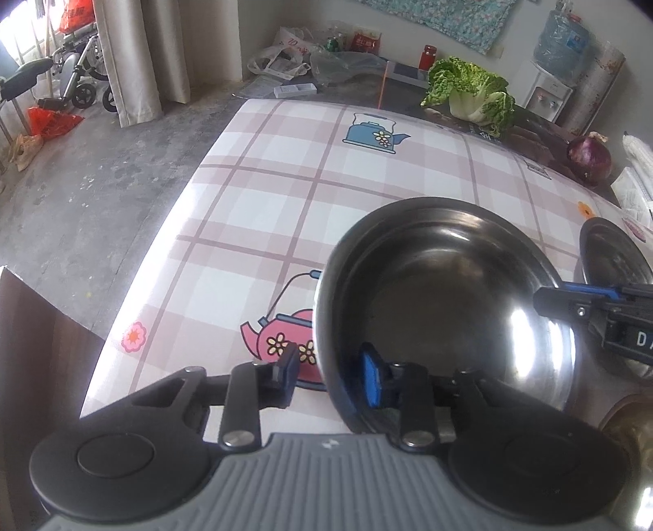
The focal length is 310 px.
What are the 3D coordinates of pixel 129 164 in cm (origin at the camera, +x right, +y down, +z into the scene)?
(-76.0, -43.7, 92.1)

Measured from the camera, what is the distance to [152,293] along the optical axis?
190 mm

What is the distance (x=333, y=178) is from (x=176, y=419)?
0.229 meters

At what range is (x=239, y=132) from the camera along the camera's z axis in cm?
27.7

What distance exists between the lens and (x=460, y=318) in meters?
0.178

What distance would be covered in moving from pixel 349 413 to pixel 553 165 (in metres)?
0.564

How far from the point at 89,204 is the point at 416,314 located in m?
1.162

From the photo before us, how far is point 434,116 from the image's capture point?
16.58 inches

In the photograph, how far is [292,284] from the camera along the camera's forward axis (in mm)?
201

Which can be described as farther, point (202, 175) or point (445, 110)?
point (445, 110)

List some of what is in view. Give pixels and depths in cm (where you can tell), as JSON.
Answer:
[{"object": "brown box", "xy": [36, 326]}, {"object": "checked tablecloth", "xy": [285, 183], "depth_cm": 24.5}]

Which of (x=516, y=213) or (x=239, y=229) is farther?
(x=516, y=213)

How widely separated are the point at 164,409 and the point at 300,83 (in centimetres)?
151.6

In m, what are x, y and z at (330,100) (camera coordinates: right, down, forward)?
(0.006, -0.771, 1.158)

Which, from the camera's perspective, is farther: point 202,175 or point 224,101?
point 224,101

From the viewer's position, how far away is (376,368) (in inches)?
4.25

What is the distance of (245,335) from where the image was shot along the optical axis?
18.2cm

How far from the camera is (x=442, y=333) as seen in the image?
174 millimetres
